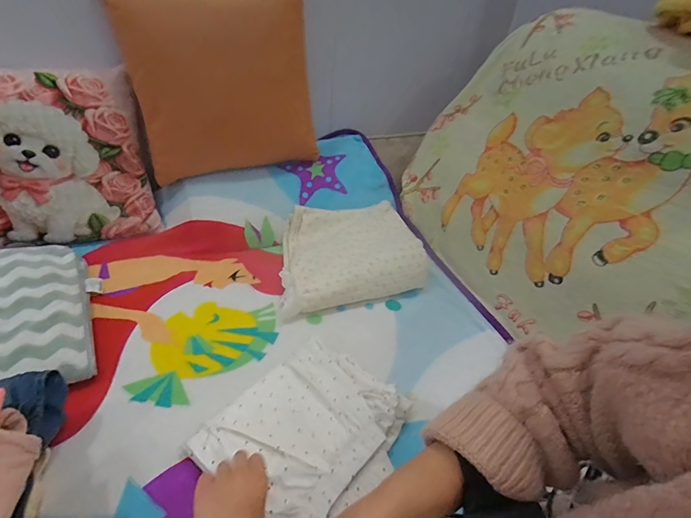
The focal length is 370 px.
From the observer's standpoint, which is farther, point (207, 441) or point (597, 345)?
point (207, 441)

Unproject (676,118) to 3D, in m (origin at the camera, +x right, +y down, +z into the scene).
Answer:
(0.500, -0.213, 0.554)

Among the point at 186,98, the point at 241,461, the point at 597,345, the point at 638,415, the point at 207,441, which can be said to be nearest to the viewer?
the point at 638,415

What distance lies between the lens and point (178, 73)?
76.1 cm

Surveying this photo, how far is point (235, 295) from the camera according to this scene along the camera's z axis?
75.0 centimetres

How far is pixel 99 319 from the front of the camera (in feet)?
2.205

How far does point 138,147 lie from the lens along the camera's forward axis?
816mm

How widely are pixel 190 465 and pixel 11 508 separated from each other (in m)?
0.210

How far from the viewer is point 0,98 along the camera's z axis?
0.663m

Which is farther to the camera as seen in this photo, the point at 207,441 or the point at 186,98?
the point at 186,98

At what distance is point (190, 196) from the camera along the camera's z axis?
832 mm

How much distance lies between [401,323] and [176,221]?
1.839 ft

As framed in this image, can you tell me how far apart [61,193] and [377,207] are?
2.243ft

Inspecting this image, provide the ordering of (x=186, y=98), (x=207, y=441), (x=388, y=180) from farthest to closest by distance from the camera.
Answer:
(x=388, y=180), (x=186, y=98), (x=207, y=441)

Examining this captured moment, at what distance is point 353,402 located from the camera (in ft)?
1.864

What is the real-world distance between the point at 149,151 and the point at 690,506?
3.158 ft

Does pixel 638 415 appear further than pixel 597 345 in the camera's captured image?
No

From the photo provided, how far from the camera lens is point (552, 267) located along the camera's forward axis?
648 mm

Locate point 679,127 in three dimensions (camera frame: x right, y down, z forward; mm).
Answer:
(499, -197, 547)

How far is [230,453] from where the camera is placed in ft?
1.613

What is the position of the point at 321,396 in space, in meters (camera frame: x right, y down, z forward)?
(-0.038, 0.217, 0.576)

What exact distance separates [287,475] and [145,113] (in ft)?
2.465

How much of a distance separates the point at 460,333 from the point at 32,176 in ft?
2.965
